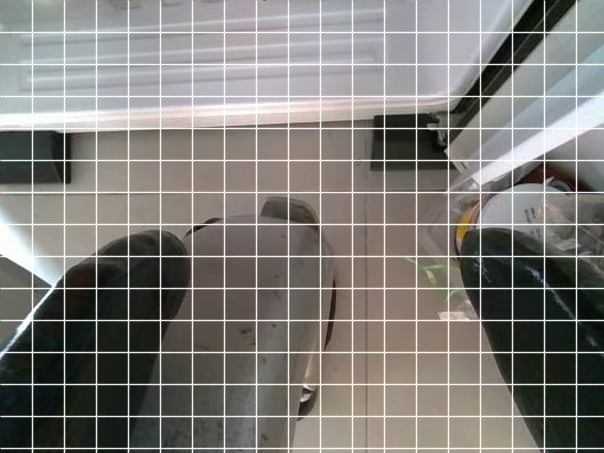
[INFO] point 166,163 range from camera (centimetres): 57
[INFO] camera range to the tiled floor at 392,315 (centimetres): 54
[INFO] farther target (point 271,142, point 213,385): point 271,142
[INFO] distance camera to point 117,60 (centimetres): 48
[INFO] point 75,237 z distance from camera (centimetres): 60
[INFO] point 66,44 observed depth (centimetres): 48
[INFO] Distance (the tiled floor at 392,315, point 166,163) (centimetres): 35
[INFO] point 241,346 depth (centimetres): 11
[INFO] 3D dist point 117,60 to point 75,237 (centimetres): 26
